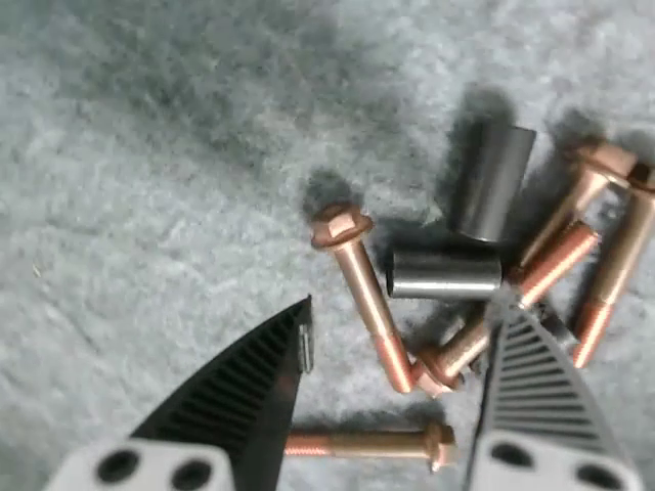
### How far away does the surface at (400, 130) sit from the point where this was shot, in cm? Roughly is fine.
The surface at (400, 130) sits about 15 cm away.

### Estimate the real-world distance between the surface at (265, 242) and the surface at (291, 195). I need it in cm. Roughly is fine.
About 2 cm apart.

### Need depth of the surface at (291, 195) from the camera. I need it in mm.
I'd estimate 151 mm.

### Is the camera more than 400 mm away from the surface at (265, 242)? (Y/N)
N

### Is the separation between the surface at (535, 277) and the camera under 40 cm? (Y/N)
Y

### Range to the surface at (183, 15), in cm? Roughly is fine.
The surface at (183, 15) sits about 14 cm away.

